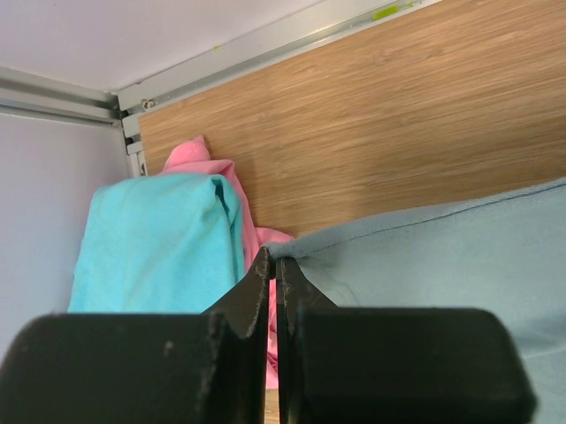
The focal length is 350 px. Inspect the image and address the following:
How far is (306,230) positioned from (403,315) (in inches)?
9.57

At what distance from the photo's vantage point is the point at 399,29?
234 millimetres

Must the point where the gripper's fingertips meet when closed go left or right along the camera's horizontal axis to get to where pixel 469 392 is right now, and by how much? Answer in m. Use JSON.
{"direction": "right", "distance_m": 0.020}

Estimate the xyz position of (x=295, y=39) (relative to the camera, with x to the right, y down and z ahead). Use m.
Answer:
(0.009, -0.139, 0.274)

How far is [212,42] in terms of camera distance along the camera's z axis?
30.3 centimetres

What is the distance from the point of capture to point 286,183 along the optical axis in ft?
0.920

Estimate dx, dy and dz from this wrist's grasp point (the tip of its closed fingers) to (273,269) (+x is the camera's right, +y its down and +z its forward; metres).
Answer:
(0.000, 0.001, -0.027)

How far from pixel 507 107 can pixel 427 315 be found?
0.229m

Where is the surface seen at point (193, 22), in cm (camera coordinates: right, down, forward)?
(-7.0, -14.9, 26.7)

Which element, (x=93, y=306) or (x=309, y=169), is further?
(x=93, y=306)

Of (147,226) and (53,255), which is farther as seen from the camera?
(53,255)

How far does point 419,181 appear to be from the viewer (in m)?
0.237

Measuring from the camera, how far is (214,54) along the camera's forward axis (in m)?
0.313

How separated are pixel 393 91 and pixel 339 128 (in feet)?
0.148

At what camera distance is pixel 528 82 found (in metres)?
0.206

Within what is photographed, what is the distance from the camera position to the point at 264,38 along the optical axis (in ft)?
0.943

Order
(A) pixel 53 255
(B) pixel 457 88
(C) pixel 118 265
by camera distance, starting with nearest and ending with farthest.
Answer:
(B) pixel 457 88, (C) pixel 118 265, (A) pixel 53 255

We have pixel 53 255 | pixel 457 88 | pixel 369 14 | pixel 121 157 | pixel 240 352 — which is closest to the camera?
pixel 240 352

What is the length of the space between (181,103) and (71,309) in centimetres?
21.9

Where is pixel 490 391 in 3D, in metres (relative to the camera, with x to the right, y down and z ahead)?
(0.018, 0.015, 0.030)

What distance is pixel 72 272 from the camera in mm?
343

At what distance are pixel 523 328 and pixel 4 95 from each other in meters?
0.459

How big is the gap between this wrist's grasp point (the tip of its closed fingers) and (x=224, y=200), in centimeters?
10.1

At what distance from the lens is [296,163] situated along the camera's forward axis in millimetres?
275

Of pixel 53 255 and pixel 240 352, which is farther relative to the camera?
pixel 53 255

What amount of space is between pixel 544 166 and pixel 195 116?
26.6cm

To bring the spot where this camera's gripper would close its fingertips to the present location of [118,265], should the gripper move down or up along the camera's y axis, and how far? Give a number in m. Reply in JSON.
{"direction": "down", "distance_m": 0.026}
